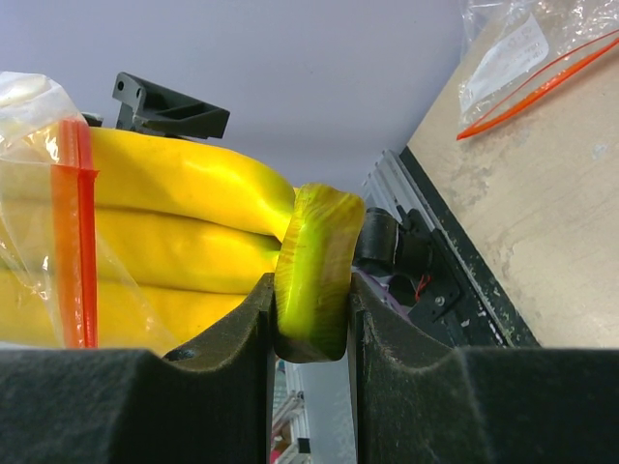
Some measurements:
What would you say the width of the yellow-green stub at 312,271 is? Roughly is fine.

approximately 0.02 m

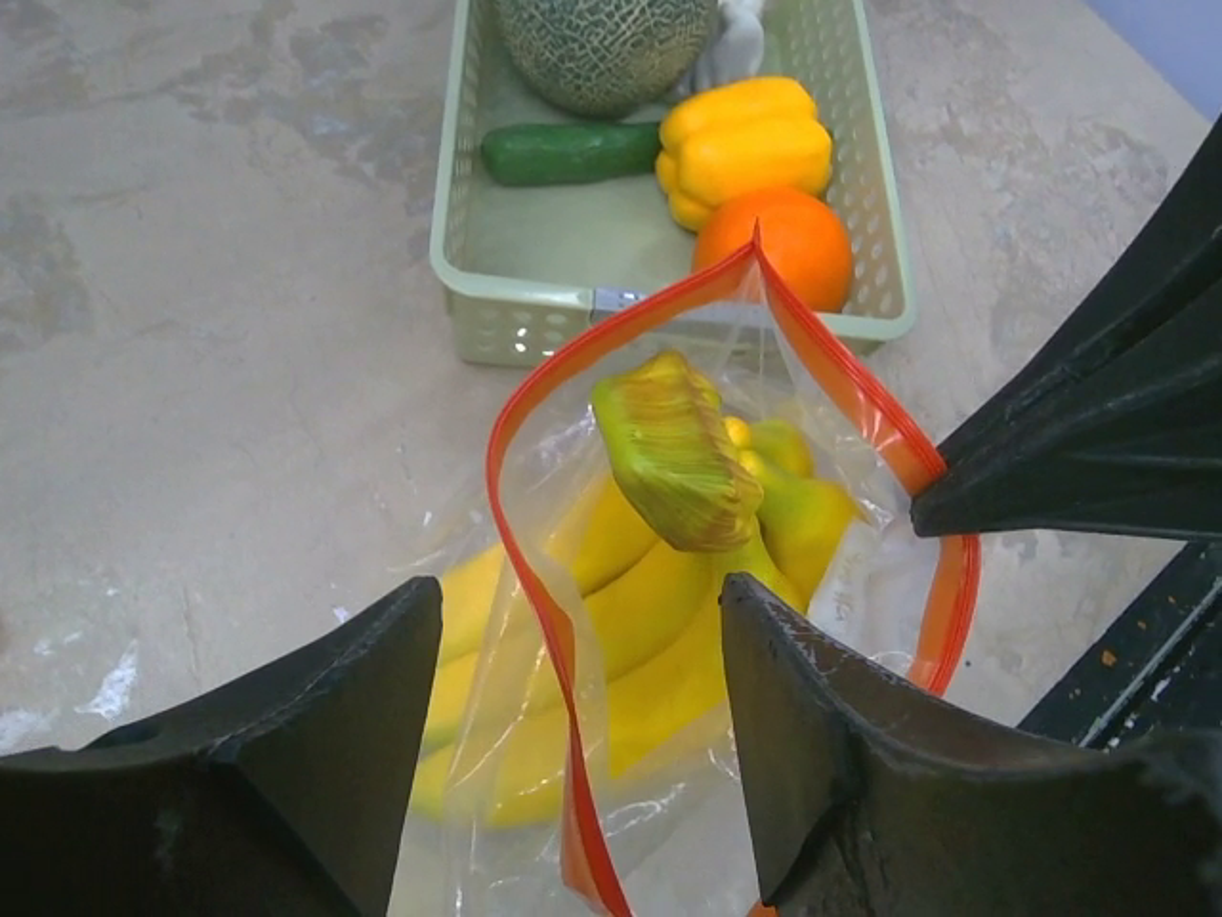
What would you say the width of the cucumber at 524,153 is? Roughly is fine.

approximately 0.03 m

